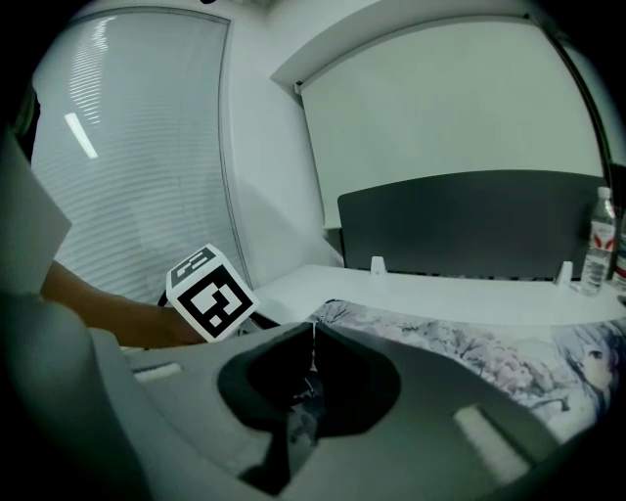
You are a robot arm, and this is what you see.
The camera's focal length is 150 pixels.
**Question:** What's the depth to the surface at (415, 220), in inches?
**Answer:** 12.7

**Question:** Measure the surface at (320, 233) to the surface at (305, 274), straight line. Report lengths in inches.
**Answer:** 11.8

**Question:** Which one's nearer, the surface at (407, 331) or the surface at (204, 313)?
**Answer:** surface at (204, 313)

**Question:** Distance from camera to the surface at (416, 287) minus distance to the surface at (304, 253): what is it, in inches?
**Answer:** -15.7

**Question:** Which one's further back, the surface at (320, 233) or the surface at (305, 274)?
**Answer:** surface at (320, 233)

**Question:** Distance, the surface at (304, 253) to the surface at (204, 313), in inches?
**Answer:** 23.8

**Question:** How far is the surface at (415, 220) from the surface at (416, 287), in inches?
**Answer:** 6.4

